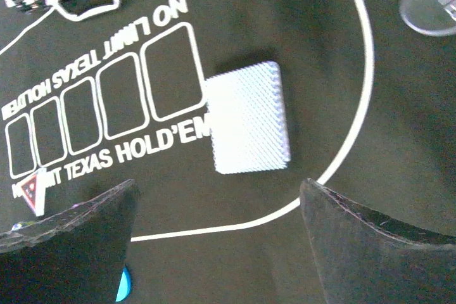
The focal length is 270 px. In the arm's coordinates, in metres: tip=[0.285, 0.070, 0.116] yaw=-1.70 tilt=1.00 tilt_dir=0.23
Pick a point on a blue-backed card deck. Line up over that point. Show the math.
Blue-backed card deck: at (246, 116)
Going straight down, the gripper lands at: (277, 174)
Gap right in the picture: about -0.023 m
Gap up in the picture: about 0.051 m
Picture right, in the arm's axes = (cos(yaw), sin(yaw)) = (cos(-1.70), sin(-1.70)) = (-0.129, -0.992)
Picture up, in the arm's axes = (-sin(yaw), cos(yaw)) = (0.992, -0.129)
Move = gap right * picture right + gap up * picture up = -0.023 * (-0.129, -0.992) + 0.051 * (0.992, -0.129) = (0.054, 0.016) m
Goal = tip + move = (0.285, 0.070) + (0.054, 0.016) = (0.339, 0.086) m
Length of the move = sqrt(0.054^2 + 0.016^2) = 0.056 m
Lined up before moving (within 0.02 m)? 0.056 >= 0.02, so no
